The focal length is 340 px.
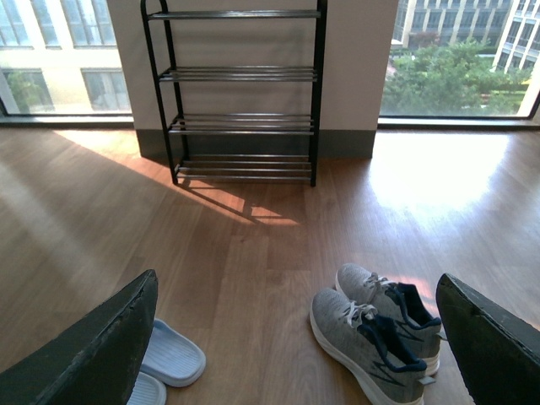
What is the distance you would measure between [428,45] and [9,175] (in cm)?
179.9

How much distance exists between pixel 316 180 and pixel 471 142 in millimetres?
784

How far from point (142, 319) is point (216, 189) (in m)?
1.051

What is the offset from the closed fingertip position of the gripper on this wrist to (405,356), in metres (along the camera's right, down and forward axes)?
(0.196, 0.204, 0.402)

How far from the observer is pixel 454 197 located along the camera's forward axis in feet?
3.544

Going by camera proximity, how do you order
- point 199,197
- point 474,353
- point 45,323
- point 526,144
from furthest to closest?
point 526,144 → point 199,197 → point 45,323 → point 474,353

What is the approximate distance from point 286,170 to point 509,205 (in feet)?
2.371

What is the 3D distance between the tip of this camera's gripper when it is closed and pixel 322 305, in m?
0.565

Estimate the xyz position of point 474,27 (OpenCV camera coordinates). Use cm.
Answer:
(89.6, -78.6, 145.9)

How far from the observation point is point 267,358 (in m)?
0.626

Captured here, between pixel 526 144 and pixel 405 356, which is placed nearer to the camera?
pixel 405 356

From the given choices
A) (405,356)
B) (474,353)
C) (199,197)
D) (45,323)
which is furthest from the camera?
(199,197)

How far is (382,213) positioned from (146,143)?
3.067 ft

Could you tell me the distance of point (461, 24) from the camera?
1.453 metres

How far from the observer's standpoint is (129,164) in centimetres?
128.1

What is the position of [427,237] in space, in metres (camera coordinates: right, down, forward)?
(0.429, 0.085, 0.912)

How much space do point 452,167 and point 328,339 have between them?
960 millimetres

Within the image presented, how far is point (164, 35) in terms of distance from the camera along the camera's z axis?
1.077m

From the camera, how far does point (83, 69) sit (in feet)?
5.073

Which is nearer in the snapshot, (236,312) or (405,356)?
(405,356)

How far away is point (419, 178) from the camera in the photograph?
1182 mm

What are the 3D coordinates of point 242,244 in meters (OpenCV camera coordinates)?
(-0.073, 0.100, 0.893)

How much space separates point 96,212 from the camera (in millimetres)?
1019

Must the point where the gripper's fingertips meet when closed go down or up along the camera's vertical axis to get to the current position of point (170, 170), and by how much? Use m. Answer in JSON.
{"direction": "up", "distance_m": 0.147}

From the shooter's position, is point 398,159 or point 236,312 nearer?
point 236,312

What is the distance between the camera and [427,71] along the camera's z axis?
5.094 feet

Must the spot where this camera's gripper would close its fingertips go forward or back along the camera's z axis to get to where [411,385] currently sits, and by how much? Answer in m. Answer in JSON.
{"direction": "forward", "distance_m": 0.398}
